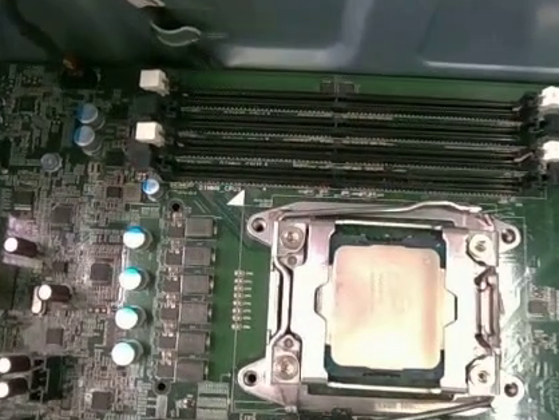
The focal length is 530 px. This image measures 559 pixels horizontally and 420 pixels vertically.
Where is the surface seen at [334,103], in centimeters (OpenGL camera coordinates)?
(2.1, 4.1, -20.4)

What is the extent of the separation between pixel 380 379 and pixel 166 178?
4.22 inches

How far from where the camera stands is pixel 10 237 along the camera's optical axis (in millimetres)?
190

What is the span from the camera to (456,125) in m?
0.203

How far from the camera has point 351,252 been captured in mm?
190

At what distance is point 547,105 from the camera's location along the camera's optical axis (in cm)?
19.0

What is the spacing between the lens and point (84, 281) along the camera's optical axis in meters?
0.198

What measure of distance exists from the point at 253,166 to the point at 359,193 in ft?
0.136

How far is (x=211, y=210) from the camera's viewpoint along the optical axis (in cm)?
20.2

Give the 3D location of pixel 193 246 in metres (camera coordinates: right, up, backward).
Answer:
(-0.031, -0.013, -0.193)

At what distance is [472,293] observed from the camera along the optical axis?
18.7 cm

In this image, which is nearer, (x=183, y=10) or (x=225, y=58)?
(x=183, y=10)

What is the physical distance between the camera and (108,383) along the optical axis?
0.190m

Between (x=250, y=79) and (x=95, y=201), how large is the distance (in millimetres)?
76

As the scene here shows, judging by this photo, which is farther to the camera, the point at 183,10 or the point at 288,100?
the point at 288,100

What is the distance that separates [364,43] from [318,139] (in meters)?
0.039

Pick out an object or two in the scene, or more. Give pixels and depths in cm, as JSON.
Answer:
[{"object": "thin locking lever", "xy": [443, 412], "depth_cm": 18.4}, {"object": "silver cpu cover", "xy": [288, 305], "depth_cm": 18.9}]
